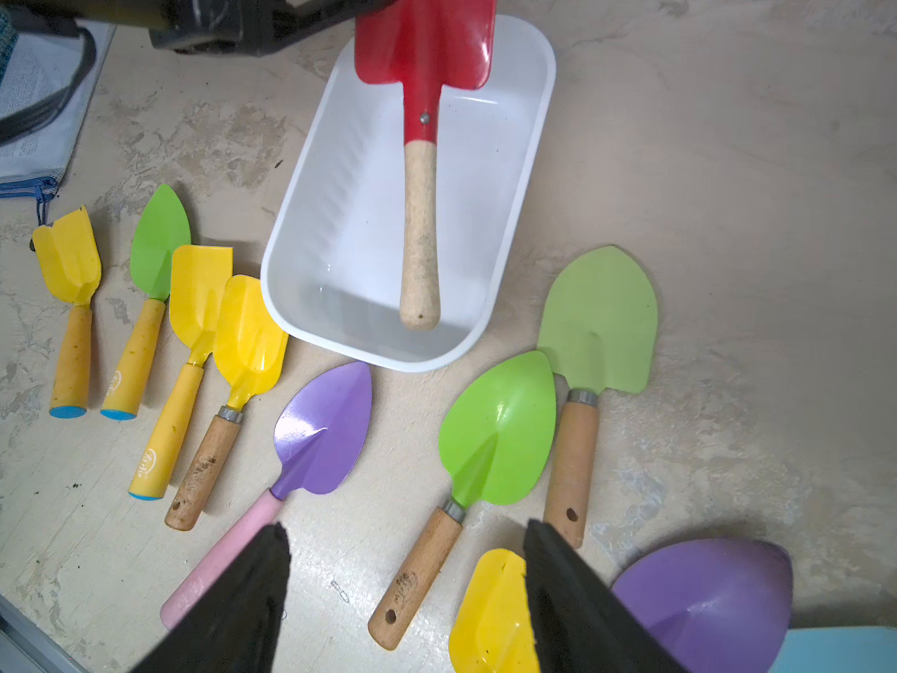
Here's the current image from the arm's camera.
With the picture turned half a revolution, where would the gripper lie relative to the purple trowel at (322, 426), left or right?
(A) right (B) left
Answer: (B) left
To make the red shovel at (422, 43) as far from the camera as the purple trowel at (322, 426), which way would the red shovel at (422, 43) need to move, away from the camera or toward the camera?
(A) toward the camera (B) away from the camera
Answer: (B) away from the camera
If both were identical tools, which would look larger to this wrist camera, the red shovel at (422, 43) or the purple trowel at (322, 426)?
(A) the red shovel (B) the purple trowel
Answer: (A) the red shovel
